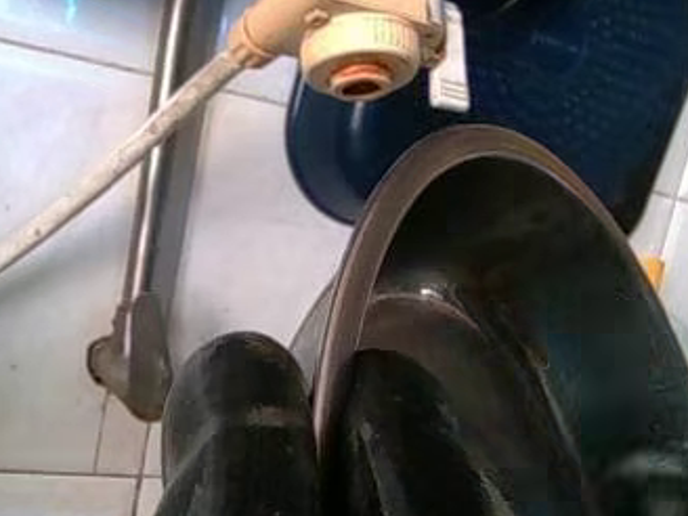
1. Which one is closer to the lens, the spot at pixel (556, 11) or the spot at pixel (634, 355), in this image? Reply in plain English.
That would be the spot at pixel (634, 355).
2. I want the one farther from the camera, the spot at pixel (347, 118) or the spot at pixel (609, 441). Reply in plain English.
The spot at pixel (347, 118) is further.
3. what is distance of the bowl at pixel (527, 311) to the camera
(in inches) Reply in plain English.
Looks like 8.4 inches.
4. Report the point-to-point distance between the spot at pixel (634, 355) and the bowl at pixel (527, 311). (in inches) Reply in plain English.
Around 1.1 inches, point to point.
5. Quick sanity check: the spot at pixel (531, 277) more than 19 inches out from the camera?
No
